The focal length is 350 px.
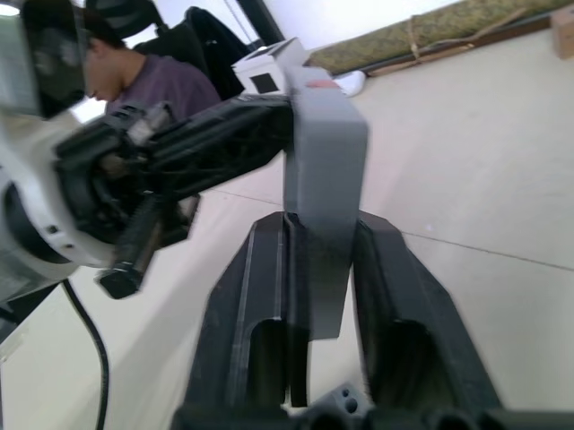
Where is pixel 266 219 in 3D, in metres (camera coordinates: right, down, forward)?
(-0.005, 0.002, 0.090)

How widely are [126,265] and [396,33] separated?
500mm

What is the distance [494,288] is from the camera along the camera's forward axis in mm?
212

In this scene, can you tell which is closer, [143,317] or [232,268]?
[232,268]

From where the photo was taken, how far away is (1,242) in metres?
0.146

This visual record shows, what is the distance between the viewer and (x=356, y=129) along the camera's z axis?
0.077 meters

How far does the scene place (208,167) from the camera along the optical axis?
5.50 inches

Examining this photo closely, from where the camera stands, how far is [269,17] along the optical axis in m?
0.911

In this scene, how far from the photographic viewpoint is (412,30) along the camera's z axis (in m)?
0.468

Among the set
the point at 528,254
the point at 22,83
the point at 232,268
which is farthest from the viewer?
the point at 528,254

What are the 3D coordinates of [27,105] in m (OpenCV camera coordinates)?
(-0.097, -0.040, 0.129)

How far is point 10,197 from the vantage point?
0.148m

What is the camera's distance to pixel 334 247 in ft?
0.292

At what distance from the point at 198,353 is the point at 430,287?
0.044m

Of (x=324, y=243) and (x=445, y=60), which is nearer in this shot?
(x=324, y=243)

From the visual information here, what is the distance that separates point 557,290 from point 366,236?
177mm

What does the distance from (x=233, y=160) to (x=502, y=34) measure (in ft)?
1.343

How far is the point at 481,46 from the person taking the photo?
1.316 ft

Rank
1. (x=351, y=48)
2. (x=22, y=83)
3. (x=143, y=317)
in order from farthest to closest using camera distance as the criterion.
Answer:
(x=351, y=48) → (x=143, y=317) → (x=22, y=83)

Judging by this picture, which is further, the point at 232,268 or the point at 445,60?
the point at 445,60

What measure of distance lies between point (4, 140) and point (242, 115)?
87mm

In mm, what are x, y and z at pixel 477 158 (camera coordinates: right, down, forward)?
(155, -44, 286)

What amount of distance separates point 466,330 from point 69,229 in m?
0.136
